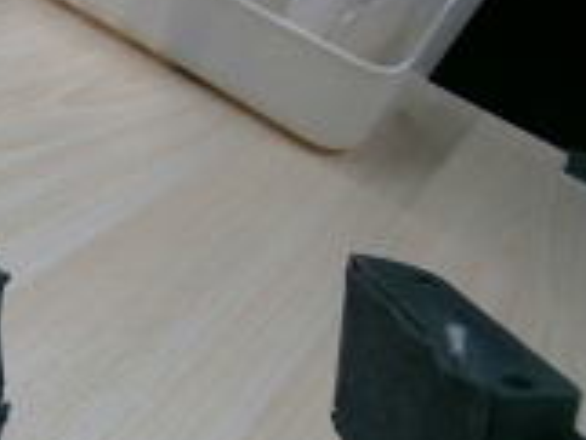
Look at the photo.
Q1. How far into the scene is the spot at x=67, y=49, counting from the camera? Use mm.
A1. 387 millimetres

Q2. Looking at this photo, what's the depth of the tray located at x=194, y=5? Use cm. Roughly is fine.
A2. 38 centimetres

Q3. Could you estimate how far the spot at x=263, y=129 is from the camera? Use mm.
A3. 402 millimetres

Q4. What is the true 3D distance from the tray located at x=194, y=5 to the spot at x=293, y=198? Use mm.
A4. 108 millimetres

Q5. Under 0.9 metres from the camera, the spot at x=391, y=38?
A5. Yes

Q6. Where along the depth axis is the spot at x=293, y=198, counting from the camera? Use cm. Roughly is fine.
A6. 36 centimetres

